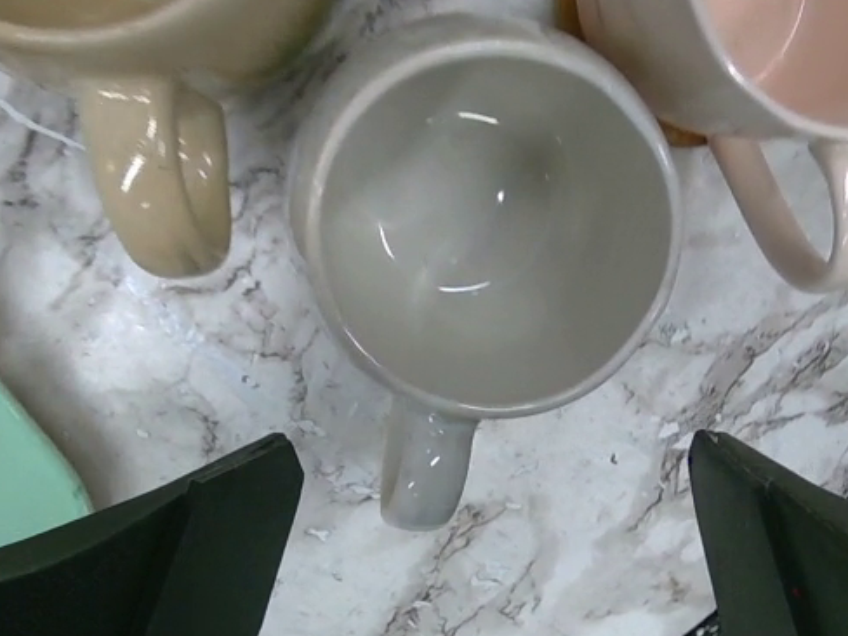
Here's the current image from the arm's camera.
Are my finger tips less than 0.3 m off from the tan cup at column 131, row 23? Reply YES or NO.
YES
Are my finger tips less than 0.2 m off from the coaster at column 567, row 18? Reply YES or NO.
YES
